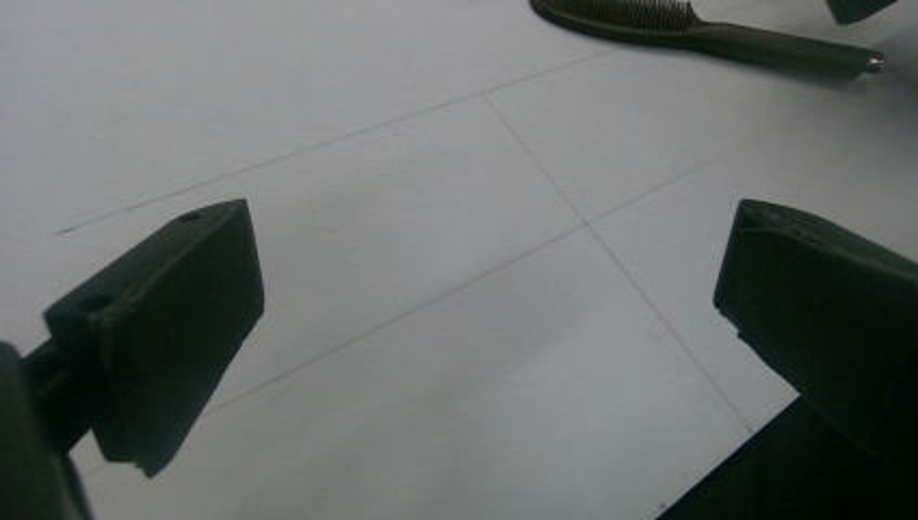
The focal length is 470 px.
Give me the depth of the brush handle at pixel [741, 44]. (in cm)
approximately 29.0 cm
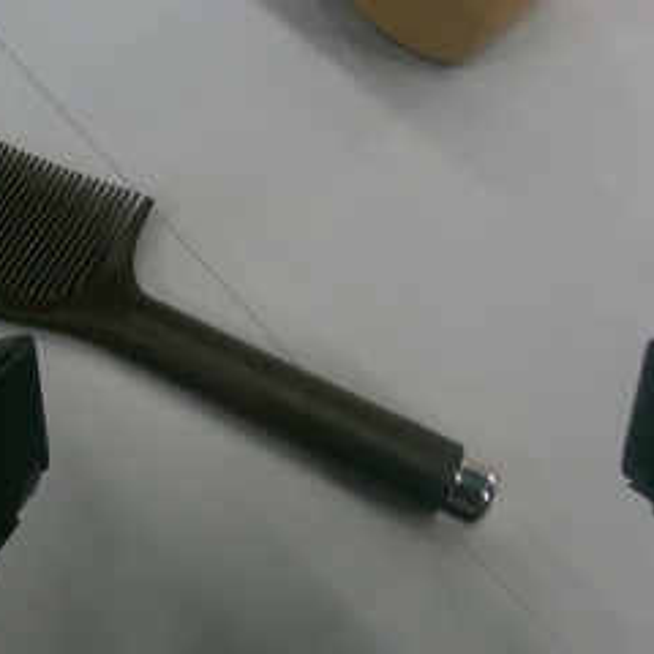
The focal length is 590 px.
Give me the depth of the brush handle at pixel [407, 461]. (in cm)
approximately 13.7 cm
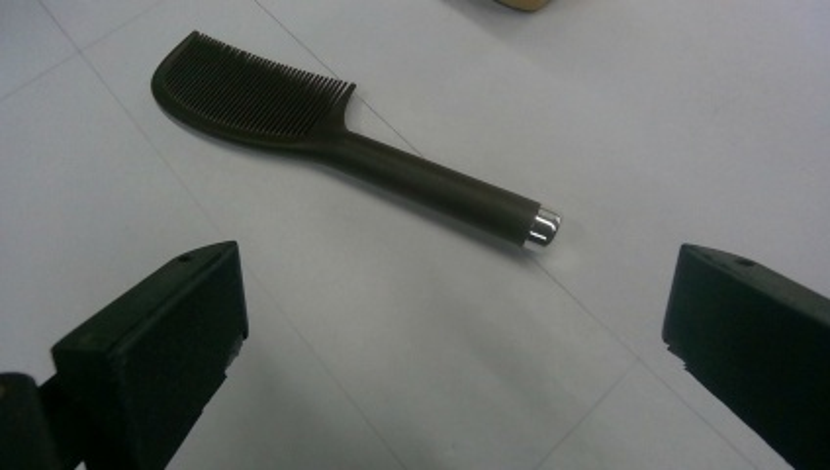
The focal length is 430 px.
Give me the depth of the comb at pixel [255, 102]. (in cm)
approximately 20.6 cm
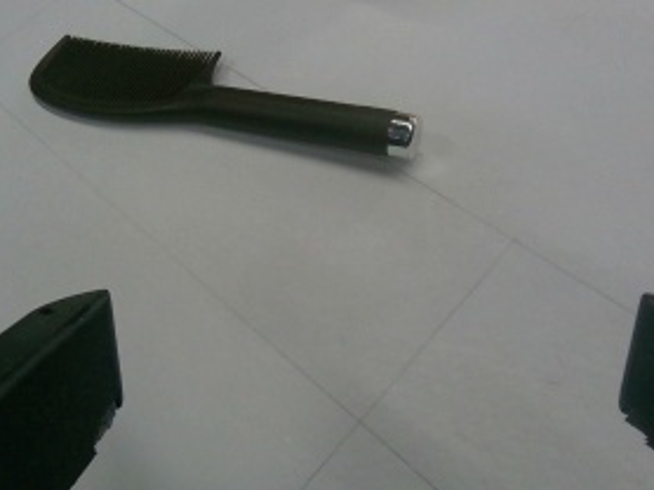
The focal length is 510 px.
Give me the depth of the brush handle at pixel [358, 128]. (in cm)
approximately 21.1 cm
